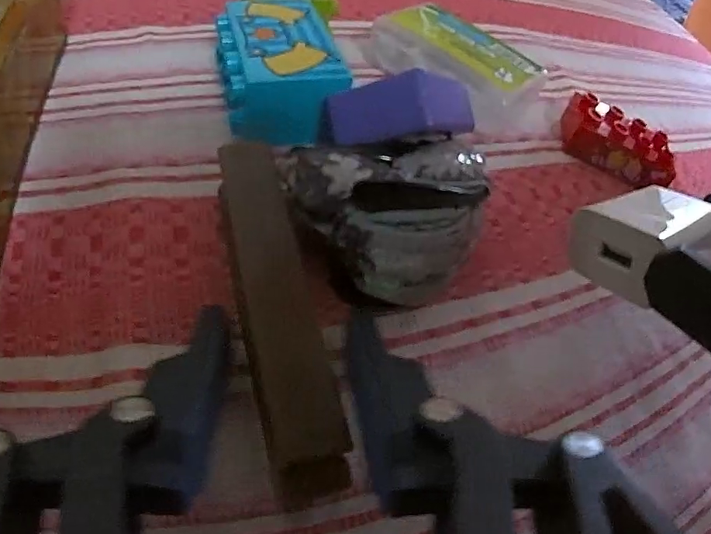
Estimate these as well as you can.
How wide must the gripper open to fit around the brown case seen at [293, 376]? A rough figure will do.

2 centimetres

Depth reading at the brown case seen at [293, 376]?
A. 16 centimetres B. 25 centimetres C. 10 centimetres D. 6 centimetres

C

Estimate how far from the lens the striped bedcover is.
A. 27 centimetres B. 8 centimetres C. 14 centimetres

C

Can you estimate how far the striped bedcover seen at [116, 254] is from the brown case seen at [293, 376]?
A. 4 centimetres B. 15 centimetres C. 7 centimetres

C

